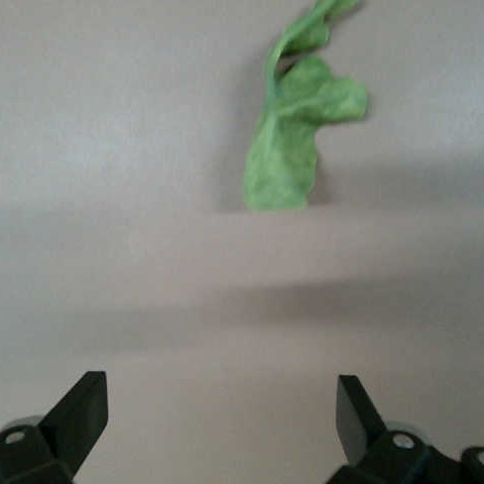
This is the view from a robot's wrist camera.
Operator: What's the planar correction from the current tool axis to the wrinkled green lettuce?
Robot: Right 2 inches, up 6 inches
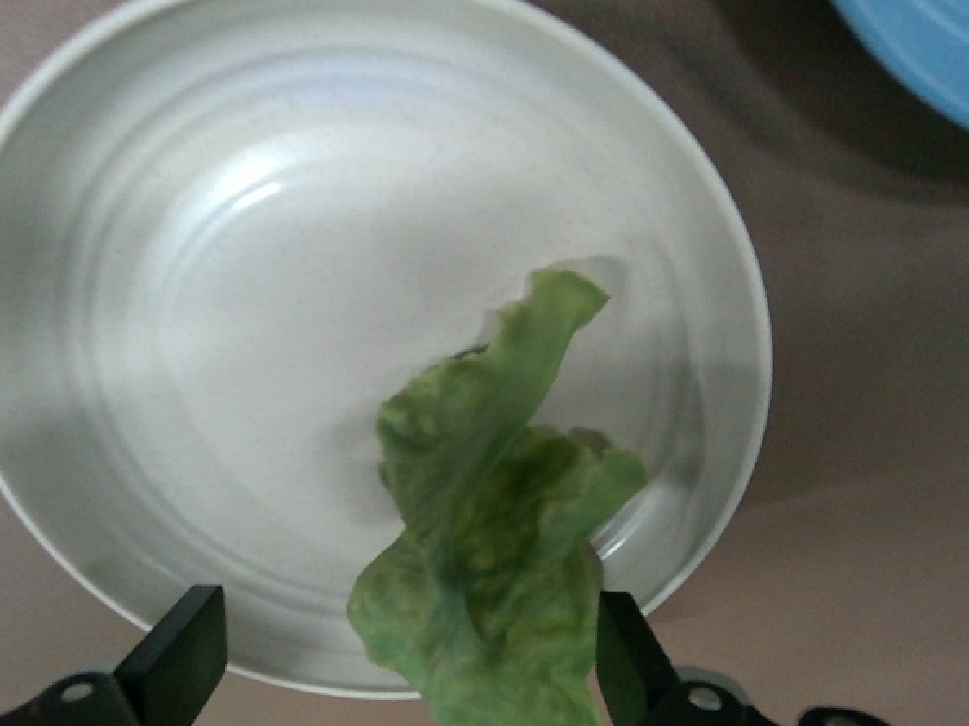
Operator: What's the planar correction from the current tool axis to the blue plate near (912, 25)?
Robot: Right 4 inches, up 5 inches
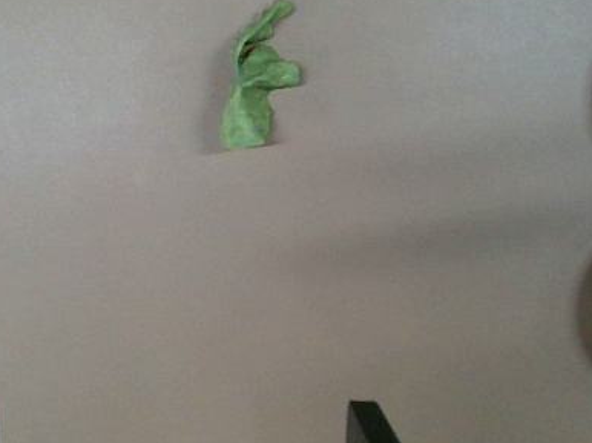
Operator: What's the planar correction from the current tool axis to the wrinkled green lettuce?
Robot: Right 2 inches, up 6 inches
